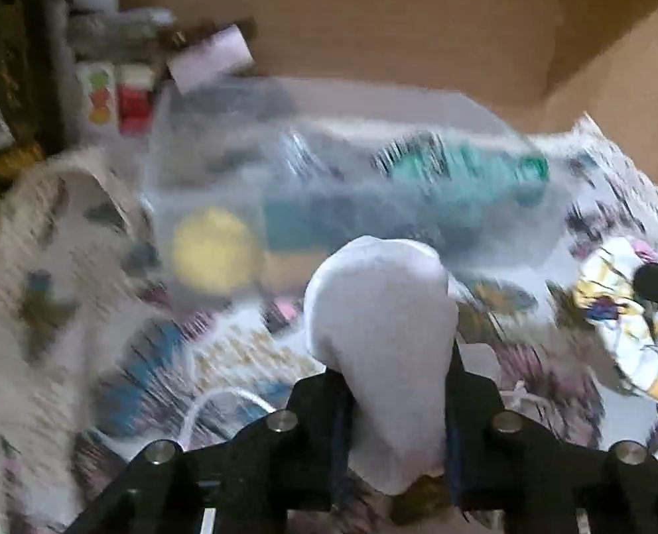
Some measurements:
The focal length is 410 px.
please estimate depth for the point at (411, 259)
Estimated at 10.4 cm.

How far apart, point to point, are the point at (120, 405) and the point at (481, 523)?
Best guess: 15.5 cm.

Does the point at (481, 523) appear deeper in the image than the point at (558, 523)? Answer yes or no.
yes

Give the depth of the point at (444, 191) relative to the camera.
Roughly 20.2 cm.

Quick one: the point at (62, 299) or the point at (574, 322), which is farther out from the camera?
I think the point at (574, 322).

Tell me the distance from the viewpoint to the point at (120, 405).
Roughly 15.3 cm.

